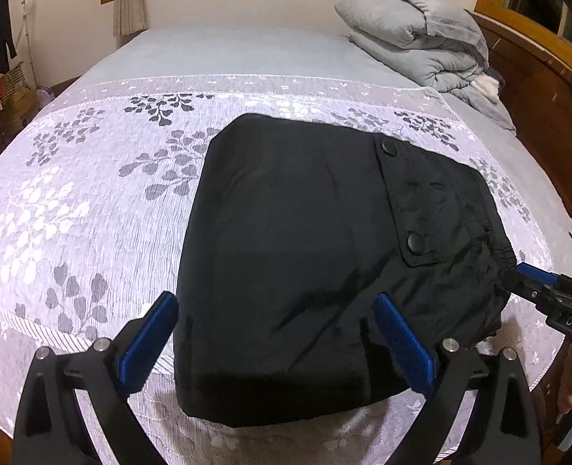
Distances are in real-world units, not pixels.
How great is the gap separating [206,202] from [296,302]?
0.090 metres

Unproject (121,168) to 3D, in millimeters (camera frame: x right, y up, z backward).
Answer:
(-213, 83, -258)

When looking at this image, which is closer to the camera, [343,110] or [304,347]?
[304,347]

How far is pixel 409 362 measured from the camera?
2.78 inches

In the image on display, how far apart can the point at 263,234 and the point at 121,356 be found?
105 mm

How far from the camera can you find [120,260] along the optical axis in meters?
0.189

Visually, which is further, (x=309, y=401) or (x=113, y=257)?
(x=113, y=257)

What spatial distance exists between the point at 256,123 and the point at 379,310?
0.563ft

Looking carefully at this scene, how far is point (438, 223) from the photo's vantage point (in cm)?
17.8

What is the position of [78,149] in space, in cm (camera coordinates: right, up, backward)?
(-33.5, 13.4, -27.3)

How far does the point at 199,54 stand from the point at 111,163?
2.003 feet

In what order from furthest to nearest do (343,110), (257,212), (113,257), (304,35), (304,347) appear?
1. (304,35)
2. (343,110)
3. (113,257)
4. (257,212)
5. (304,347)

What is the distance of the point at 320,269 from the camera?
14.2cm

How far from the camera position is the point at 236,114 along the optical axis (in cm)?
38.2

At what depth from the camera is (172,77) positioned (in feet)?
1.599

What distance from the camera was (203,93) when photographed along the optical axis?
428 millimetres

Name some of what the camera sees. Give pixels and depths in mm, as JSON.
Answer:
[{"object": "rumpled grey duvet", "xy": [415, 41], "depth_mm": 655}, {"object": "bed", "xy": [235, 69], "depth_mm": 551}, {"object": "folded black pants", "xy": [295, 245], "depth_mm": 147}]

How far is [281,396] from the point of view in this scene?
108 mm
